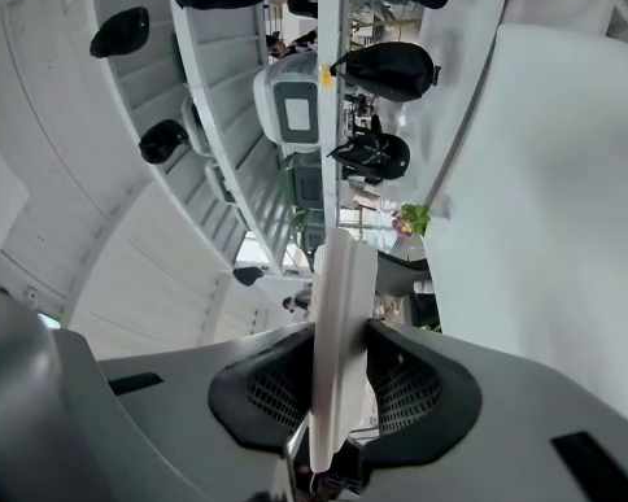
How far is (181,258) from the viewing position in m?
2.344

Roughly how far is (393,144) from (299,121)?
355mm

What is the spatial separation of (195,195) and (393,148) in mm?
1309

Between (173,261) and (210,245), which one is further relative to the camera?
(173,261)

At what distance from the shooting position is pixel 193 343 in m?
2.561

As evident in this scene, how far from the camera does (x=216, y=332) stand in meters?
2.780

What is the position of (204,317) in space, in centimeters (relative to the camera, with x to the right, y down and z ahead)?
(-165.8, 101.1, 280.6)

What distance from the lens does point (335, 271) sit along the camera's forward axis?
95mm

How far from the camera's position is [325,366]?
9.1cm

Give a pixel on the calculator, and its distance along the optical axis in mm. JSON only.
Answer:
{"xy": [341, 311], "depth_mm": 94}

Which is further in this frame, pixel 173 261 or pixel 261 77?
pixel 173 261

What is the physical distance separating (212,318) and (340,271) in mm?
3317

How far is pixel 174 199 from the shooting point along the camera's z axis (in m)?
1.096

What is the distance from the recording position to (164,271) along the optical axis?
2097 millimetres

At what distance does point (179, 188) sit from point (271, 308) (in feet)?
12.232

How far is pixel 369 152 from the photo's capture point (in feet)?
1.831

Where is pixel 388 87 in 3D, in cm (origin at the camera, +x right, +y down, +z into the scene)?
(18.5, -42.9, 38.5)

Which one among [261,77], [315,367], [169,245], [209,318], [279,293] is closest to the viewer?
[315,367]
